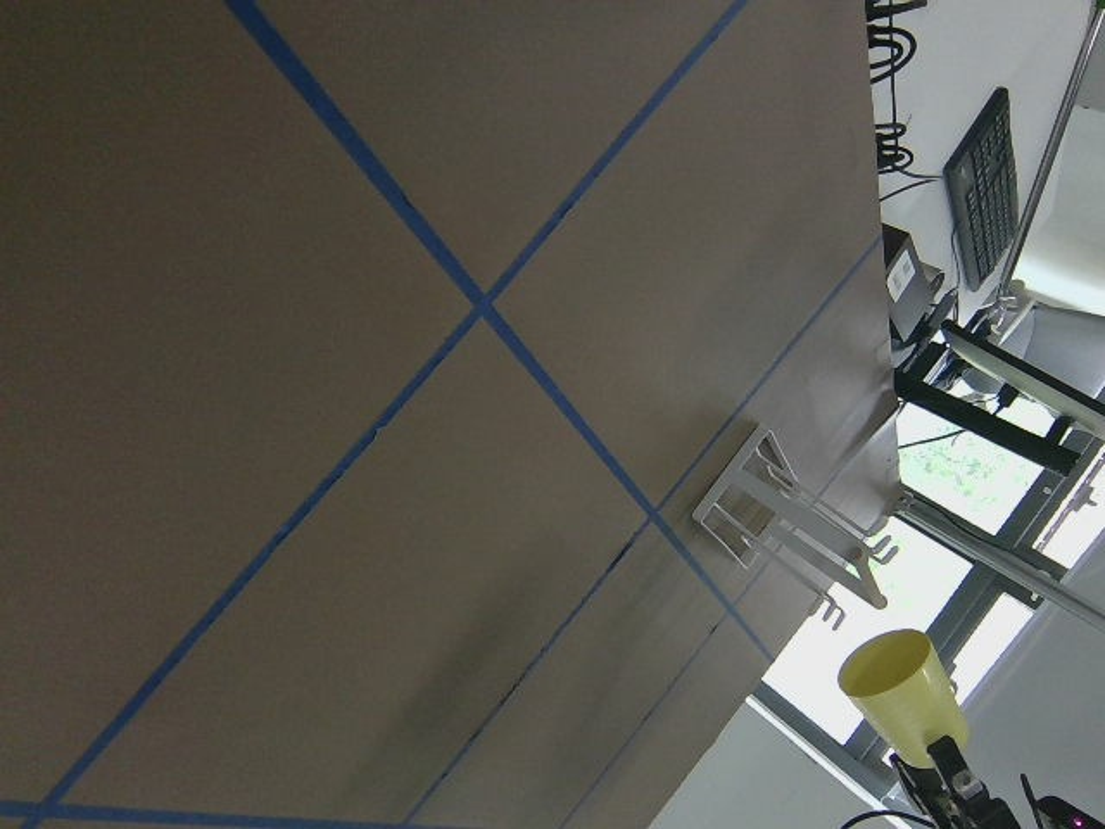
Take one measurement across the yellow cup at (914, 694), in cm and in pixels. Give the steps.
Physical size ~ 7.5 cm
Opposite edges: (868, 723), (946, 675)
Size in pixels = sqrt((946 - 868)**2 + (723 - 675)**2) = 92 px
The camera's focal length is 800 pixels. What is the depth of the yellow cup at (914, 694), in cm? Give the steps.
Depth = focal length * physical size / size in pixels = 800 * 7.5 / 92 = 65.2 cm
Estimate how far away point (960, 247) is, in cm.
137.3
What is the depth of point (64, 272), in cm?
33.4
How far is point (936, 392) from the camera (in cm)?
132.7
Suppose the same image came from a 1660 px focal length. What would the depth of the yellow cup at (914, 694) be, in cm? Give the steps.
Depth = focal length * physical size / size in pixels = 1660 * 7.5 / 92 = 135.3 cm
